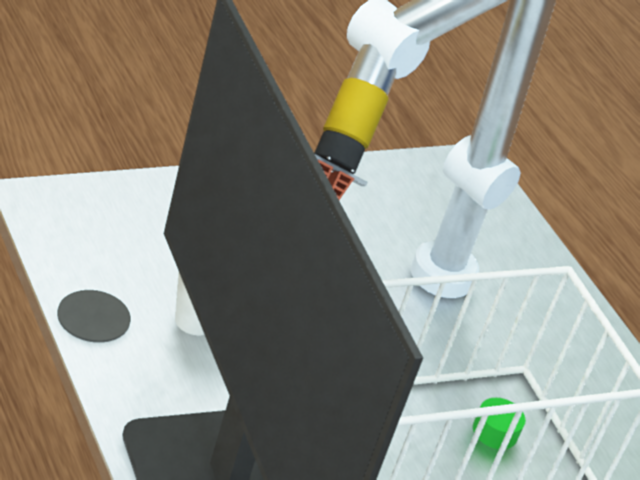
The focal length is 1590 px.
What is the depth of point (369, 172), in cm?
241.6
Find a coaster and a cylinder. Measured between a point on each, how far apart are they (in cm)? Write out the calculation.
Coaster: pixel (93, 316), depth ~ 202.4 cm
Cylinder: pixel (498, 425), depth ~ 200.7 cm
Offset in the image plane ~ 53.1 cm
Depth offset = 202.4 - 200.7 = 1.7 cm
Straight-line distance = sqrt(offset in the image plane**2 + depth offset**2) = sqrt(53.1**2 + 1.7**2) = 53.1 cm
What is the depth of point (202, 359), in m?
2.017
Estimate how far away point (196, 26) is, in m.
4.189
